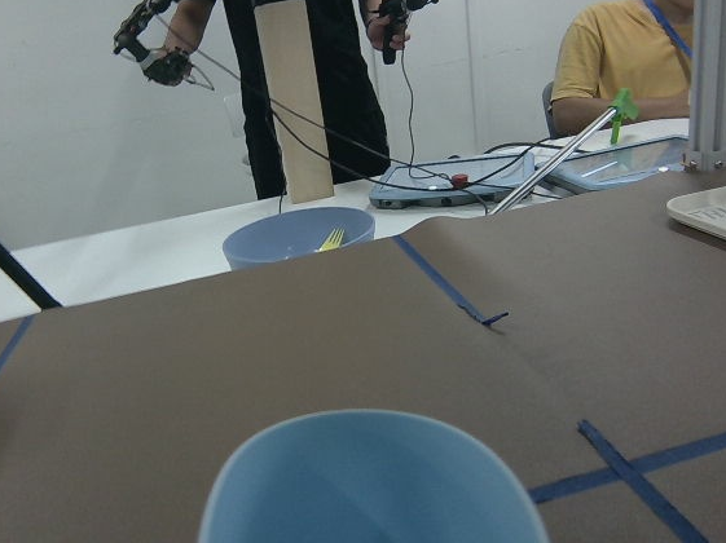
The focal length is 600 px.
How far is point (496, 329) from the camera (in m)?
0.45
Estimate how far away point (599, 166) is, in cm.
104.0
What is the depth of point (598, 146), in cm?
126.0
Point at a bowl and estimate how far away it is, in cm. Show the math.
Position in the image: (293, 233)
Endpoints: (223, 250), (371, 216)
Apparent size = √((371 - 223)² + (250 - 216)²) = 152 px
Physical size ≈ 19.6 cm
Distance = focal length · physical size / apparent size = 600 · 19.6 / 152 = 77.4 cm
